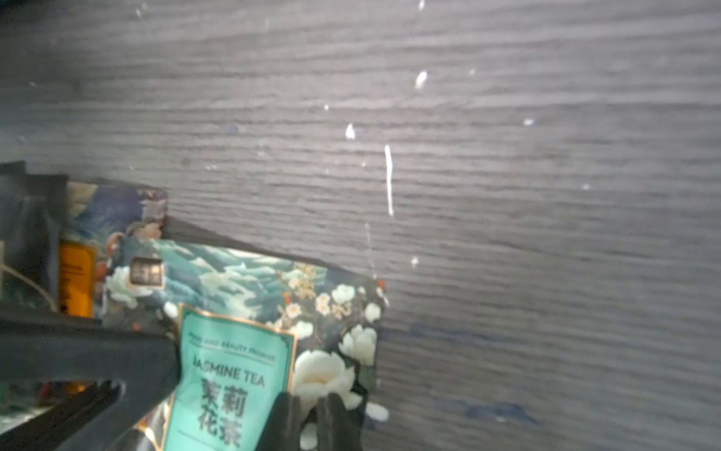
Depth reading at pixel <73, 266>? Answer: 9.6 centimetres
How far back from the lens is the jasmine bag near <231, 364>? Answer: 9.5 centimetres
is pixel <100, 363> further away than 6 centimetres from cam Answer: Yes
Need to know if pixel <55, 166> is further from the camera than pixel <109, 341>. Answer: Yes
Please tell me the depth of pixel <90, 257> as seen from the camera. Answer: 9.6 centimetres
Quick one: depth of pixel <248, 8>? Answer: 10.0 centimetres
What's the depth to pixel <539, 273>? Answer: 8.9 centimetres
